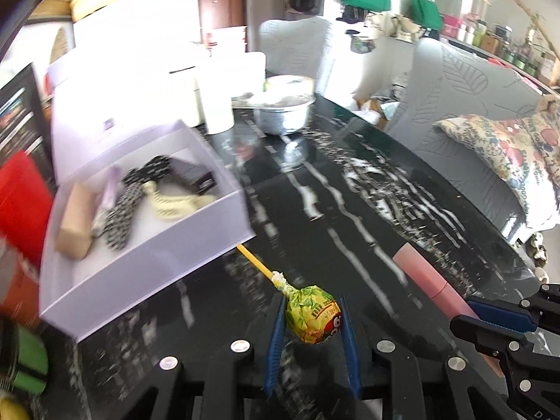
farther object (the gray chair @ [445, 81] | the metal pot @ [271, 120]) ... The gray chair
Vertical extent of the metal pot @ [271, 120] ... 5cm
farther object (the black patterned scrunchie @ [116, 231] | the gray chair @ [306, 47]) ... The gray chair
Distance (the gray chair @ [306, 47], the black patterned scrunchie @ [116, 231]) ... 67cm
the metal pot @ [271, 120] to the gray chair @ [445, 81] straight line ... 40cm
